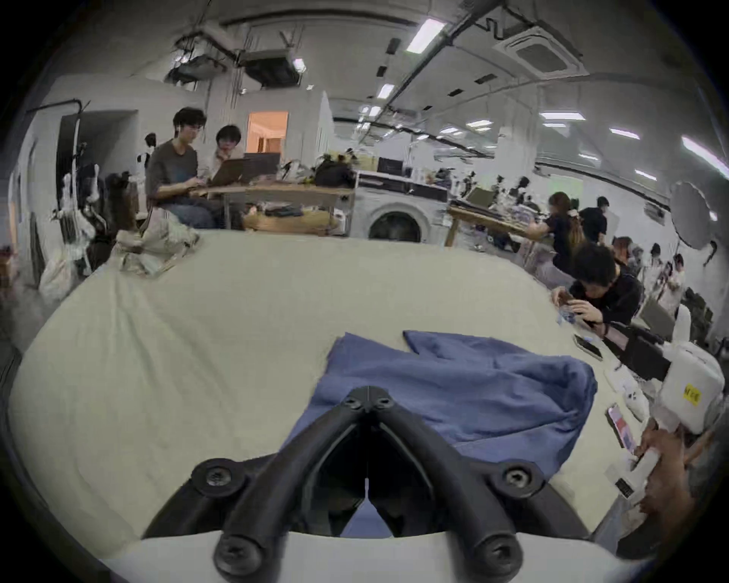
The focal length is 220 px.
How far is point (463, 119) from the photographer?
18.732 feet

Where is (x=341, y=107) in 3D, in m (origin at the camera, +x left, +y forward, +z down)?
(0.768, 5.442, -6.109)

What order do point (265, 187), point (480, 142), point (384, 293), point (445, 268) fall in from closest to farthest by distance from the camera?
point (384, 293) < point (445, 268) < point (265, 187) < point (480, 142)

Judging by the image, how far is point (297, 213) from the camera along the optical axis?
1685 mm

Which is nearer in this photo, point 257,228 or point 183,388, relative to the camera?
point 183,388

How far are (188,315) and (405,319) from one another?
1.530 feet

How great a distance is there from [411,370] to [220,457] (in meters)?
0.292

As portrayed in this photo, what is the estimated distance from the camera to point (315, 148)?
479.7 cm

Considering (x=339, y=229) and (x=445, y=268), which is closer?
(x=445, y=268)

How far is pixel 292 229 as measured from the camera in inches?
53.26

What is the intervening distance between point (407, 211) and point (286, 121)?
5.441 meters

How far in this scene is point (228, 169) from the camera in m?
0.938

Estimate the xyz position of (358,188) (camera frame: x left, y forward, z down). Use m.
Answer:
(0.037, 1.128, -0.587)

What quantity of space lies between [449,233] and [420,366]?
4.186ft

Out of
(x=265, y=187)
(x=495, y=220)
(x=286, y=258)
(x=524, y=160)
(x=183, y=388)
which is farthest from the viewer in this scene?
(x=524, y=160)

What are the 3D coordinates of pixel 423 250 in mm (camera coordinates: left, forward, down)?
(-258, 910, -182)

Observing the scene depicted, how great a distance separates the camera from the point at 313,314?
1.411 feet

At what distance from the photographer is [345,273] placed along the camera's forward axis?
2.005ft

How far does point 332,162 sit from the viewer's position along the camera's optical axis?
3.690 ft

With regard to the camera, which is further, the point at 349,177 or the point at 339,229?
the point at 339,229

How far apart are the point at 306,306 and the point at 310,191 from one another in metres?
0.846

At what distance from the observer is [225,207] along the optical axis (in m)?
1.229

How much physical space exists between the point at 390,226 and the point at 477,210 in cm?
63.2
